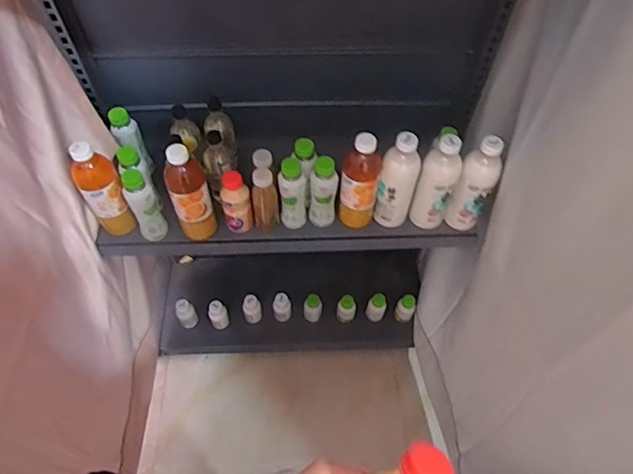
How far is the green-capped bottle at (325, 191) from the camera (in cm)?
103.0
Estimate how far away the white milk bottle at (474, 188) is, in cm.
100.6
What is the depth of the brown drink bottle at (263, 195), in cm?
103.0
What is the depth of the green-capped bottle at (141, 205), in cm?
100.5
